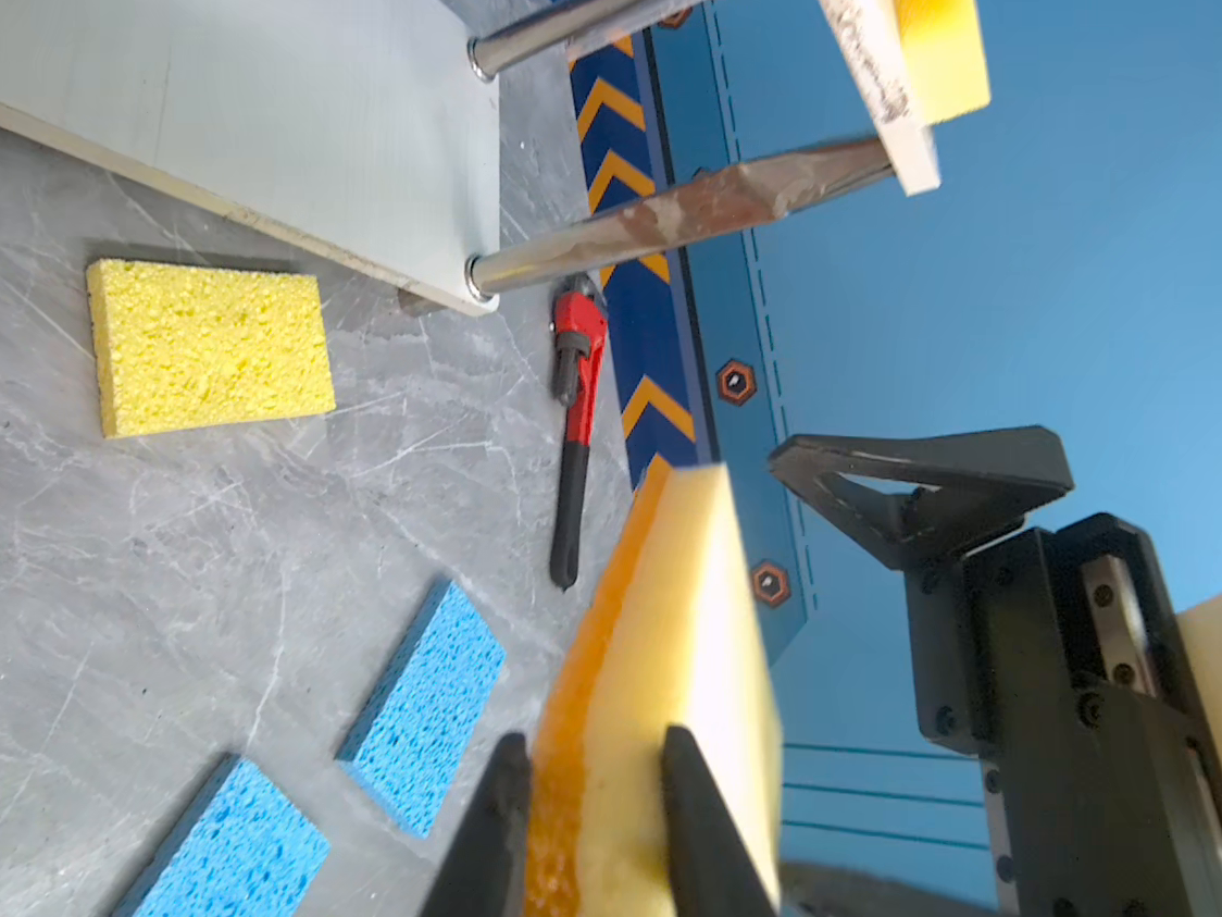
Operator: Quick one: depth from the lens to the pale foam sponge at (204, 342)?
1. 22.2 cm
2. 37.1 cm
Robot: 2
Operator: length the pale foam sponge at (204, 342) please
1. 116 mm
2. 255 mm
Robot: 1
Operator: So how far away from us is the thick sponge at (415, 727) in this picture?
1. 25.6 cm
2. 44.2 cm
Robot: 2
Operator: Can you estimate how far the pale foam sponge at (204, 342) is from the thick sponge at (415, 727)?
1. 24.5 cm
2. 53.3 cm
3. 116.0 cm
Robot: 1
